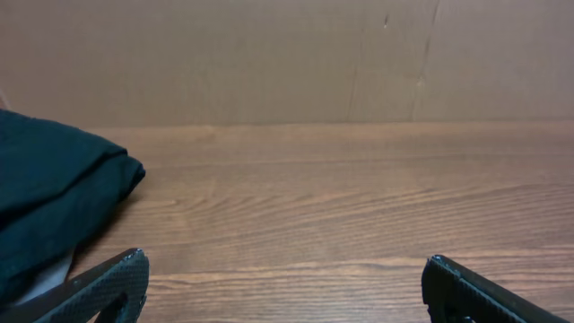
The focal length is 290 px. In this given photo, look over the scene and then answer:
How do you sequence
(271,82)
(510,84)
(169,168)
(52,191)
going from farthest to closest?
(510,84) > (271,82) > (169,168) > (52,191)

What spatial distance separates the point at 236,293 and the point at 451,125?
0.60 m

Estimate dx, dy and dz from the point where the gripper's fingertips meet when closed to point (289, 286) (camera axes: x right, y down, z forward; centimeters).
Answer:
(0.2, 8.6, 18.5)

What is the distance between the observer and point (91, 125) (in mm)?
583

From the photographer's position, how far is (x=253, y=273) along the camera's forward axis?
29.2 centimetres

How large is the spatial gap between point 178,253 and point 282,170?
0.674ft

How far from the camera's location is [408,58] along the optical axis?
1.945ft

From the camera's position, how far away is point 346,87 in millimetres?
605

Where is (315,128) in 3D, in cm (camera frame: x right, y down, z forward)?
(5.5, -7.1, 60.7)

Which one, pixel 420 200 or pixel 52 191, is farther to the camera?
pixel 420 200

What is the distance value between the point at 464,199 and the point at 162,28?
1.841 feet

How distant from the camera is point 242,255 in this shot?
1.021ft

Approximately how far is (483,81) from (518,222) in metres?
0.39

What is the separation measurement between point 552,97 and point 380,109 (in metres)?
0.42

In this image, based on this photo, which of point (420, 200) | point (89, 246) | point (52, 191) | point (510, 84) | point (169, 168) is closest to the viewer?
point (52, 191)

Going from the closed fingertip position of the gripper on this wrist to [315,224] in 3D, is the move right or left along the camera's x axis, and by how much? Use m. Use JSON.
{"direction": "right", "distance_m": 0.033}

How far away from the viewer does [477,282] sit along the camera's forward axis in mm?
72

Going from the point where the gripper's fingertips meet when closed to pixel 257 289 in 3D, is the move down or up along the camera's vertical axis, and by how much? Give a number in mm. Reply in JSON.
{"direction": "down", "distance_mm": 87}

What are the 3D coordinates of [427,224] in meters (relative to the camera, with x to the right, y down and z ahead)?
(0.173, 0.078, 0.363)

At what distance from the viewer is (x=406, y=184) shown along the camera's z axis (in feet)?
1.44

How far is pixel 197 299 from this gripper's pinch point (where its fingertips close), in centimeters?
21.0

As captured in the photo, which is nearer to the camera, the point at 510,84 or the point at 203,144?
the point at 203,144

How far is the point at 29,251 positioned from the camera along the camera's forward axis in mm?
234

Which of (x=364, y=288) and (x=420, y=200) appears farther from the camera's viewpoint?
(x=420, y=200)

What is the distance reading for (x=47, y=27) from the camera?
0.49 meters

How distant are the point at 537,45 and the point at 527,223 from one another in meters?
0.46

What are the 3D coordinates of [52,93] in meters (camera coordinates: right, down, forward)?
(-0.447, -0.130, 0.545)
